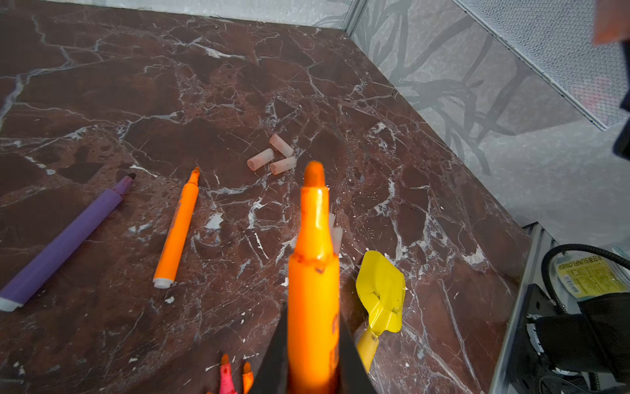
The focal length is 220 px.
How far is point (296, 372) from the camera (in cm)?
6.2
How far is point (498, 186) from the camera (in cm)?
57.6
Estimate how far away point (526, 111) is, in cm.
49.3
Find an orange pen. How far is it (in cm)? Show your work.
Position in the image: (313, 290)
Edges: (288, 277), (339, 277)
Apparent size = 339 - 288 = 51 px
Real size: about 1.5 cm
Distance from the camera = focal length * real size / apparent size = 220 * 1.5 / 51 = 6.5 cm
